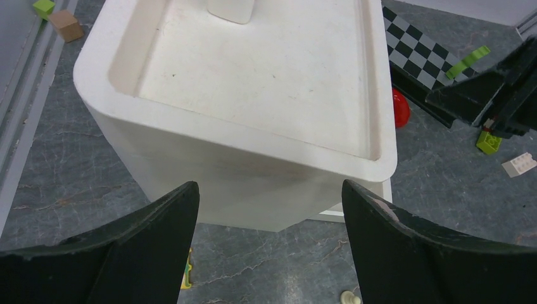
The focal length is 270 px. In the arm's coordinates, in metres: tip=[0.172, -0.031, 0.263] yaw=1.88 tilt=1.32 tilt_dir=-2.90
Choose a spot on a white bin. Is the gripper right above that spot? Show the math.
White bin: at (245, 109)
Going straight down, the gripper lands at: (227, 241)
Offset right in the image ≈ -0.012 m, after correcting for the viewing angle (in raw pixels, the point is right of the landing spot)
Offset up in the image ≈ 0.058 m
Image right, in the arm's axes = (cos(yaw), sin(yaw)) = (cos(1.88), sin(1.88)) = (-0.304, 0.953)
Image up, in the arm's axes = (-sin(yaw), cos(yaw)) = (-0.953, -0.304)
Move = offset right × image right + offset up × image up = -0.012 × (-0.304, 0.953) + 0.058 × (-0.953, -0.304) = (-0.052, -0.029) m
Target = tip + move = (0.172, -0.031) + (-0.052, -0.029) = (0.120, -0.060) m
Length of the move = √((-0.052)² + (-0.029)²) = 0.060 m
Lined up (within 0.02 m)? 0.060 ≥ 0.02, so no
